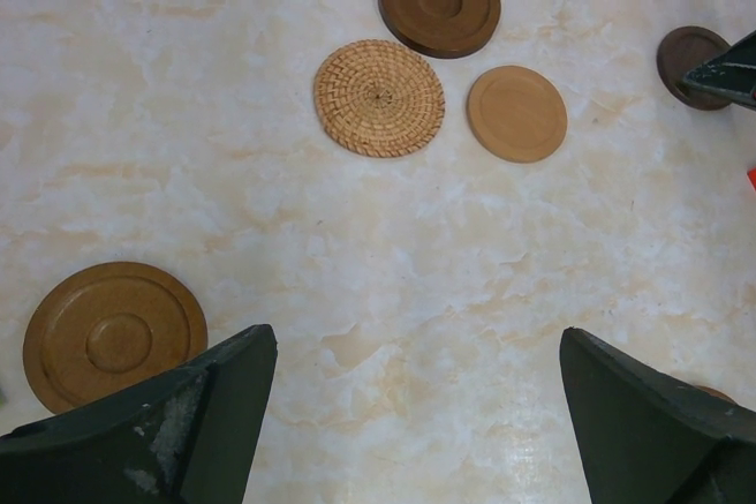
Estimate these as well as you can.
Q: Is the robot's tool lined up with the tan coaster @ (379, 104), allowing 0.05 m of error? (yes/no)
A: No
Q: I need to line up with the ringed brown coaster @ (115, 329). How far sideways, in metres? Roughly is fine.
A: Left 0.20 m
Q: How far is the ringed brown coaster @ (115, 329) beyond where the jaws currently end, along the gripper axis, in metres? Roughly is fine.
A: 0.10 m
